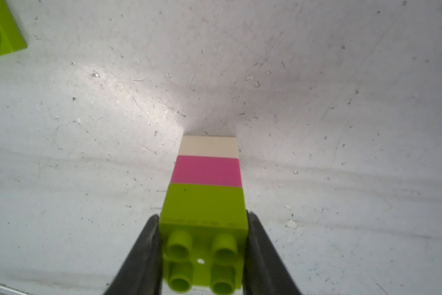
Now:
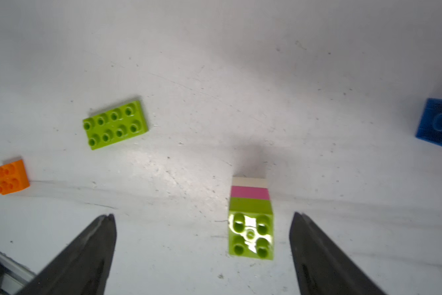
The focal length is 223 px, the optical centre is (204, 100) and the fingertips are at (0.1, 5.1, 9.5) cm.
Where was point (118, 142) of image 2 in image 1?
out of view
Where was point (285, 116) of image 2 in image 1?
[289, 39]
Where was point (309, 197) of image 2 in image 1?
[297, 164]
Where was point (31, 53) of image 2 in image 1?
out of view
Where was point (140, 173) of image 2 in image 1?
[25, 122]
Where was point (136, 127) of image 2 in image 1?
out of view
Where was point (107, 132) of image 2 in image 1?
out of view
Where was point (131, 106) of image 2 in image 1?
out of view
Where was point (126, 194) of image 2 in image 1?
[8, 152]
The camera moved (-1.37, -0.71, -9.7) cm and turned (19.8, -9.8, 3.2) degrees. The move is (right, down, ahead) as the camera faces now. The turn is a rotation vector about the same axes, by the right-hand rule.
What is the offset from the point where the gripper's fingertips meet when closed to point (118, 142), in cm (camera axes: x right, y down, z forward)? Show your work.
Same point in image 1: out of view, so can't triangulate
Depth by eye ≈ 23.3 cm
Right of the camera ≈ -9.0 cm
Down from the camera ≈ 4.1 cm
From the fingertips = (right, down, depth) - fingertips = (-9.0, 4.1, 23.3) - (0.1, 5.1, 9.5) = (-9.1, -1.0, 13.8) cm
Between the fingers? no
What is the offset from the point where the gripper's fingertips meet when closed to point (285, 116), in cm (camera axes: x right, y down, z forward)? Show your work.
Same point in image 1: (289, 39)
Lens distortion: small
With the camera's turn undone = (289, 39) rotated by (-19.8, 9.8, -3.2) degrees = (330, 110)
Parallax in x = 330 - 285 = 45 px
Pixels from centre = 330 - 204 = 126 px
Depth = (focal length * move right - pixels from centre * move ahead) / parallax = (223 * (-1.37) - 126 * (-9.7)) / 45 = (-305.51 - (-1222.2)) / 45 = 916.69 / 45 = 20.4 cm
Right of the camera = (x - centre x) * depth / focal length = (285 - 204) * 20.4 / 223 = 7.4 cm
Down from the camera = (y - centre y) * depth / focal length = (116 - 100) * 20.4 / 223 = 1.5 cm
From the fingertips = (right, down, depth) - fingertips = (7.4, 1.5, 20.4) - (0.1, 5.1, 9.5) = (7.3, -3.6, 10.9) cm
Between the fingers? no
